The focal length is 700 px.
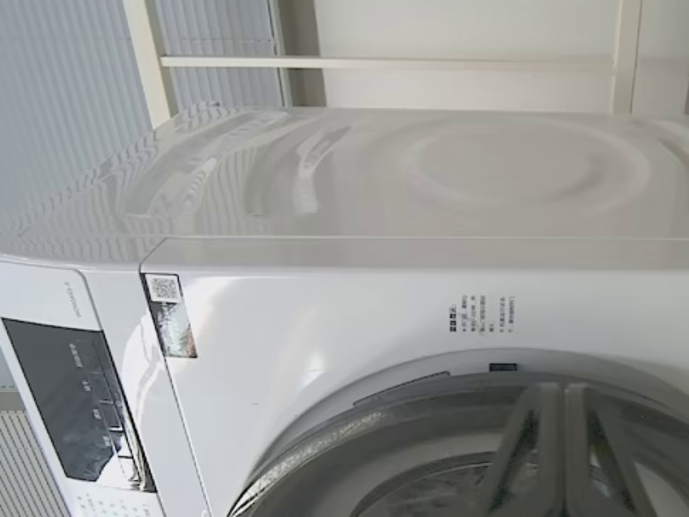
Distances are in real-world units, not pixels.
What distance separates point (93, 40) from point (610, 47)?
0.930m

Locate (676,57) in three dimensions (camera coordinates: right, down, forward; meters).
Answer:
(0.574, -0.360, 1.143)

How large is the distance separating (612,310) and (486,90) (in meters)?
0.871

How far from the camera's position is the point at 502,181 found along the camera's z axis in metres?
0.583

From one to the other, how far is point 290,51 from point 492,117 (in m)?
0.635

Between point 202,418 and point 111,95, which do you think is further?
point 111,95

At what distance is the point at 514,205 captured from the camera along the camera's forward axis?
0.531m

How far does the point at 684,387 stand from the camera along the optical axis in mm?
457

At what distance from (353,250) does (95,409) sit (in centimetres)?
23.6

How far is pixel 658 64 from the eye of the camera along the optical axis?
1153mm

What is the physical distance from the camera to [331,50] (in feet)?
4.193

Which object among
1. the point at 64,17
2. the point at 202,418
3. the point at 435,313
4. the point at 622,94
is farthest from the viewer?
the point at 64,17

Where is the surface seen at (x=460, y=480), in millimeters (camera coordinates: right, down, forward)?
(87, 170, 524)

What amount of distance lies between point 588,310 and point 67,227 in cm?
37.7

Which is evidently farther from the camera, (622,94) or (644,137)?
(622,94)

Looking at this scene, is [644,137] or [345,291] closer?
[345,291]

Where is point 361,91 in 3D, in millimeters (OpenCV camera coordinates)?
(35, -297, 1297)

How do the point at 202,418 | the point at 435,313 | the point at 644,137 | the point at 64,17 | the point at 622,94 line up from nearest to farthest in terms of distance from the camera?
the point at 435,313, the point at 202,418, the point at 644,137, the point at 622,94, the point at 64,17

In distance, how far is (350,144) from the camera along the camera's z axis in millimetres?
690

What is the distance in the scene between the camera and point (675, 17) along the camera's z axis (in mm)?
1116

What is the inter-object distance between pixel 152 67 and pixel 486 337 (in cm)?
94.3

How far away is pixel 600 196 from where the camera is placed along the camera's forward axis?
0.531 m

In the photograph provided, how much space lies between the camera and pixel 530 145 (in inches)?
25.99
